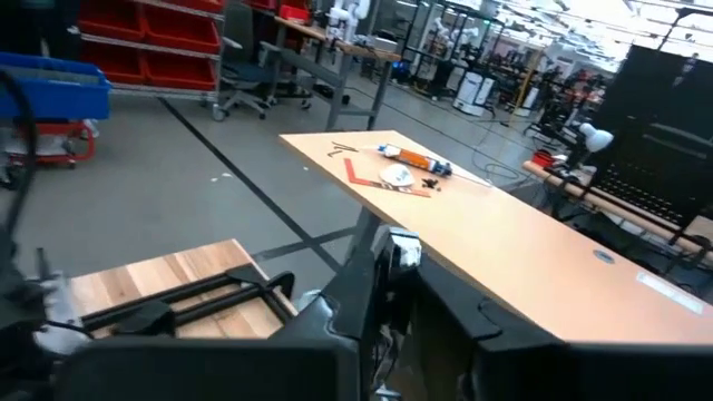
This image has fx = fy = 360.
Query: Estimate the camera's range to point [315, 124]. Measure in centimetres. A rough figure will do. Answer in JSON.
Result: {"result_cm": 387}
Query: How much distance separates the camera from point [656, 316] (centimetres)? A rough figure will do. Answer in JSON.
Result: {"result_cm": 98}
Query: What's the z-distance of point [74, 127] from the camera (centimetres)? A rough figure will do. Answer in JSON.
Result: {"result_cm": 203}
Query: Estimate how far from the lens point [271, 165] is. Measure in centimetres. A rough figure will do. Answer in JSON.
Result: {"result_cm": 281}
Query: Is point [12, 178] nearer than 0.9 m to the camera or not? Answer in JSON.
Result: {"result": false}
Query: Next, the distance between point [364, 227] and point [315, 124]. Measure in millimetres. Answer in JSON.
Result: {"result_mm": 2549}
